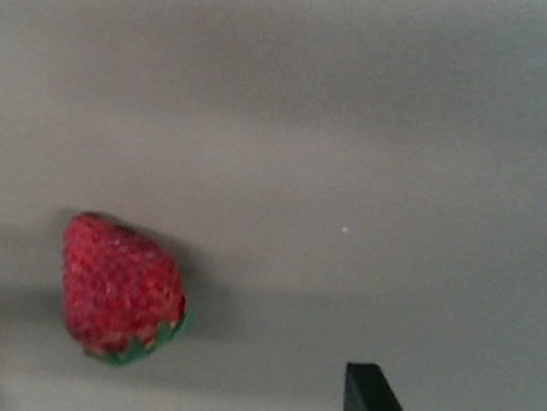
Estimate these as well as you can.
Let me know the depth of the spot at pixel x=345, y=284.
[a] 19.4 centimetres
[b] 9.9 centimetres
[a]
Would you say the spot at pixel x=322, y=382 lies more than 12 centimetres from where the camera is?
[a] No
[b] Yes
[b]
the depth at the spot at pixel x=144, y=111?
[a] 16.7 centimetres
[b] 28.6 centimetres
[a]
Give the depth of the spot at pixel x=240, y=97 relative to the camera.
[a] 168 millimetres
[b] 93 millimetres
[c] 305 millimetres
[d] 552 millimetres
[a]
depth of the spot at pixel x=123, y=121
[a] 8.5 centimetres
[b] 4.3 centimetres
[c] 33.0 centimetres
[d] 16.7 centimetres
[d]
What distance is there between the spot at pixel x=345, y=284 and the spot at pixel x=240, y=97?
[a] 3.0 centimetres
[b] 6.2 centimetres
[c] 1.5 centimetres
[b]
